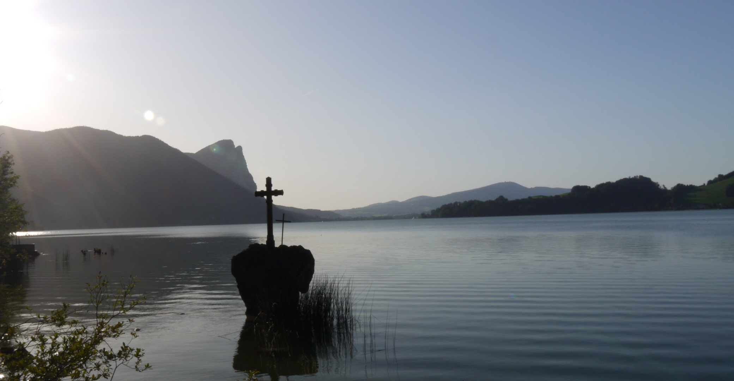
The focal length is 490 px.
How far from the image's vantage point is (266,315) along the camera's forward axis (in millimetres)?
11828

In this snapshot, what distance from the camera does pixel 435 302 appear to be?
1648cm

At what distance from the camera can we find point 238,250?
47.2 meters

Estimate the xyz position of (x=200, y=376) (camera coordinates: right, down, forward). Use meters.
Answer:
(-3.04, 3.39, 8.89)

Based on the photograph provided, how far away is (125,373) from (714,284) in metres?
19.9

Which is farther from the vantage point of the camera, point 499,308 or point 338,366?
point 499,308

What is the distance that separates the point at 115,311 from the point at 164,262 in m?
22.3

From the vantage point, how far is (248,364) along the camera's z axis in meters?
9.55

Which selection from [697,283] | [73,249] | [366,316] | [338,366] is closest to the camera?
[338,366]

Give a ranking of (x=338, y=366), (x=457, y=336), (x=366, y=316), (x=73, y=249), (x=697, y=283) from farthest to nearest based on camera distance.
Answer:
(x=73, y=249), (x=697, y=283), (x=366, y=316), (x=457, y=336), (x=338, y=366)

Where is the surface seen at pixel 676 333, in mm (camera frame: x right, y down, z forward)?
(7208, 3324, 11336)

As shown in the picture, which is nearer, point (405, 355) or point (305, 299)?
point (405, 355)

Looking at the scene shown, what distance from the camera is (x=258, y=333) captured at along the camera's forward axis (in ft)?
38.8

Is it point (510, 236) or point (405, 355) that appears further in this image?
point (510, 236)

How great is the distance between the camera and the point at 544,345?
10.5m

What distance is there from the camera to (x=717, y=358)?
30.0 feet

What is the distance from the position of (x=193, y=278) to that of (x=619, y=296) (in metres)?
20.0

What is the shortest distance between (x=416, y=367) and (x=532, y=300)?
843cm

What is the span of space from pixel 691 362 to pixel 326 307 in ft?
25.5

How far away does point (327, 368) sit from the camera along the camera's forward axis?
365 inches

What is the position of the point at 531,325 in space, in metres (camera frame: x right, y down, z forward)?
(4.21, 3.47, 12.48)

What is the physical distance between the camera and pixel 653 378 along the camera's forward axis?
8.26 metres

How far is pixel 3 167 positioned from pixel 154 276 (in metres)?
11.5
